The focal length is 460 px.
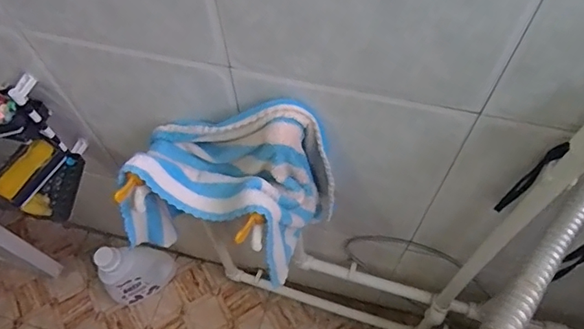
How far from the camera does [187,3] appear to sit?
477 millimetres

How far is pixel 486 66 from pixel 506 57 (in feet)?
0.067

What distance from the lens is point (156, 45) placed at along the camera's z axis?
1.809ft

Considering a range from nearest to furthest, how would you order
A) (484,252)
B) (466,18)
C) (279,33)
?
(466,18) → (279,33) → (484,252)

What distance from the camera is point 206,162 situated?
0.671 metres

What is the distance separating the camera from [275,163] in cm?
56.9

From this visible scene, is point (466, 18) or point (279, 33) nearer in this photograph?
point (466, 18)

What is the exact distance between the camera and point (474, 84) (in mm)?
477

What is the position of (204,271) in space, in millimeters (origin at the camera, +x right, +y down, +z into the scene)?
(-245, 300, 1290)

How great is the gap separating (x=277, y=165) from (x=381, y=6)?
234 millimetres

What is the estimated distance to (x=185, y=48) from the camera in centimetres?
54.4

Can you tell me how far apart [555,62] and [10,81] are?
0.738 metres

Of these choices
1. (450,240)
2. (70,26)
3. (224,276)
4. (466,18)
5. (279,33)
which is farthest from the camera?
(224,276)

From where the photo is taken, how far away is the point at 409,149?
0.603 metres

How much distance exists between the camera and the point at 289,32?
48.0 centimetres

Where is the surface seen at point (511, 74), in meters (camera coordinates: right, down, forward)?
(0.215, -0.089, 0.449)

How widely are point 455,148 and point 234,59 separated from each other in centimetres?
29.6

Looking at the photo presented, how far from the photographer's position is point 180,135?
2.154 ft

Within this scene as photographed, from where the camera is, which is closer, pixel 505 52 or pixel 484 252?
pixel 505 52

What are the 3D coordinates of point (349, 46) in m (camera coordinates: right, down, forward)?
(0.059, -0.122, 0.474)

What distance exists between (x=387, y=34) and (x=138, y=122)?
465 mm

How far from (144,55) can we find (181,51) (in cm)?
5.9

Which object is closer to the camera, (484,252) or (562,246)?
(562,246)
